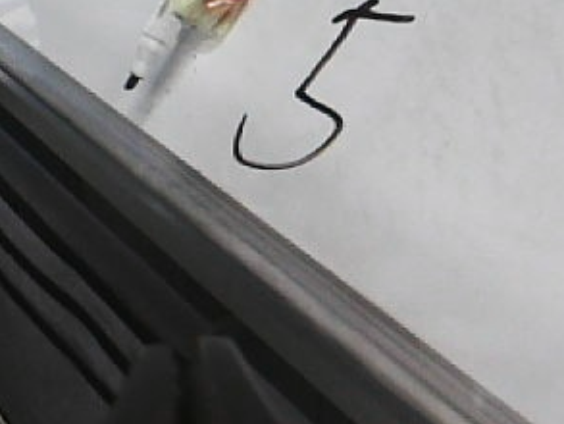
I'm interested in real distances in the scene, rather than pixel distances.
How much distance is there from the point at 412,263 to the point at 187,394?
23.5 cm

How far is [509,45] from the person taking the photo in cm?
33.7

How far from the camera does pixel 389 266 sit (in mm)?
331

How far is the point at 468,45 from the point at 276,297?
0.376ft

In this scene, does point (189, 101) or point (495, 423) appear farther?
point (189, 101)

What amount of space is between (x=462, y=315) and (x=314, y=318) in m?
0.051

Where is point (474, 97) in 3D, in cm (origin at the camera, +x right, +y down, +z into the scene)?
(6.7, -4.0, 33.7)

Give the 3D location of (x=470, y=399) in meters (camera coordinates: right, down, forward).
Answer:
(0.057, 0.057, 0.299)

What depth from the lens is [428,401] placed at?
0.991 feet

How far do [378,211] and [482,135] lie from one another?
0.044 m

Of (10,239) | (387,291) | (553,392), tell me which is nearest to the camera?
(553,392)

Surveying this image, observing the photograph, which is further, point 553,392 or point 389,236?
point 389,236

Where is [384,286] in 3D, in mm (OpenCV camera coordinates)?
(34, 25, 329)

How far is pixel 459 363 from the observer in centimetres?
30.5

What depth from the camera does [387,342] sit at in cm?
31.9

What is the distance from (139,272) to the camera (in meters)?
0.526

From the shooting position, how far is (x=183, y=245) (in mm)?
406

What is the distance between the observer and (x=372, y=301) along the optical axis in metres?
0.329

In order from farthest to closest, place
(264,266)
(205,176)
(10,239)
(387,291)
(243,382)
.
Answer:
(10,239)
(205,176)
(264,266)
(387,291)
(243,382)

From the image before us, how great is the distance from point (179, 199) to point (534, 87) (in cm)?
14.6

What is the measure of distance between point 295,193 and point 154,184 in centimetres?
7.0

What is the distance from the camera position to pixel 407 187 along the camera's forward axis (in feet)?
1.109

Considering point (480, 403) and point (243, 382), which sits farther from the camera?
point (480, 403)
